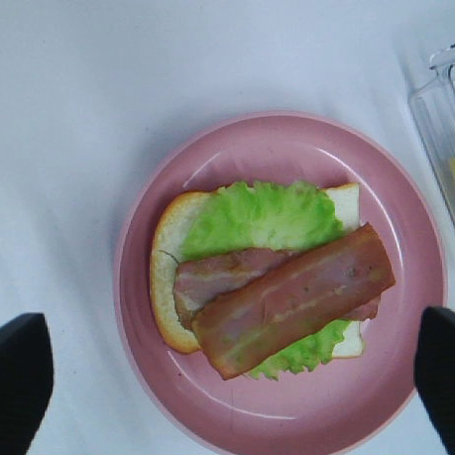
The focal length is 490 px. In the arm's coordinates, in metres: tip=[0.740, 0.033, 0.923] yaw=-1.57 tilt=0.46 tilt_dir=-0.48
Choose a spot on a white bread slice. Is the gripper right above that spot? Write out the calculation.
White bread slice: at (168, 258)
Where the gripper would land: (163, 282)
Gap right in the picture ~ 0.002 m
Gap up in the picture ~ 0.014 m
Picture right, in the arm's axes = (cos(yaw), sin(yaw)) = (cos(-1.57), sin(-1.57)) = (0.001, -1.000)
Picture up, in the arm's axes = (-sin(yaw), cos(yaw)) = (1.000, 0.001)
Move = gap right * picture right + gap up * picture up = 0.002 * (0.001, -1.000) + 0.014 * (1.000, 0.001) = (0.014, -0.002) m
New position = tip + move = (0.740, 0.033) + (0.014, -0.002) = (0.754, 0.031) m
Length of the move = sqrt(0.014**2 + (-0.002)**2) = 0.014 m
Lined up (within 0.02 m)? 0.014 < 0.02, so yes
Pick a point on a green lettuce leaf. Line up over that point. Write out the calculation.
Green lettuce leaf: at (256, 212)
Where the gripper would land: (163, 282)
Gap right in the picture ~ 0.054 m
Gap up in the picture ~ 0.041 m
Picture right, in the arm's axes = (cos(yaw), sin(yaw)) = (cos(-1.57), sin(-1.57)) = (0.001, -1.000)
Picture up, in the arm's axes = (-sin(yaw), cos(yaw)) = (1.000, 0.001)
Move = gap right * picture right + gap up * picture up = 0.054 * (0.001, -1.000) + 0.041 * (1.000, 0.001) = (0.041, -0.054) m
New position = tip + move = (0.740, 0.033) + (0.041, -0.054) = (0.781, -0.021) m
Length of the move = sqrt(0.041**2 + (-0.054)**2) = 0.068 m
Lined up before the move (within 0.02 m)? 0.068 >= 0.02, so no
